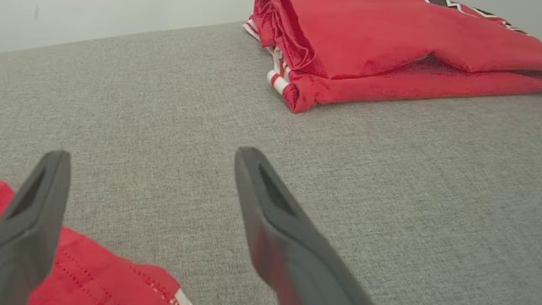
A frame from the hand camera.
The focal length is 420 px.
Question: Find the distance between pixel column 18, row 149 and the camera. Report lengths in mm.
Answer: Around 238mm

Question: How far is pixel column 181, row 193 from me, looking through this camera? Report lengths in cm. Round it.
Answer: Around 22cm

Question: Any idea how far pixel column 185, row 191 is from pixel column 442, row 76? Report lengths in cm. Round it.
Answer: Around 20cm

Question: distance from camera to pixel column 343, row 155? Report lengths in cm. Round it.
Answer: Around 26cm

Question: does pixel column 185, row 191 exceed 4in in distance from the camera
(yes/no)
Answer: Yes

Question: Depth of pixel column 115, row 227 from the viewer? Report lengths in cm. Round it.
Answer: Around 20cm

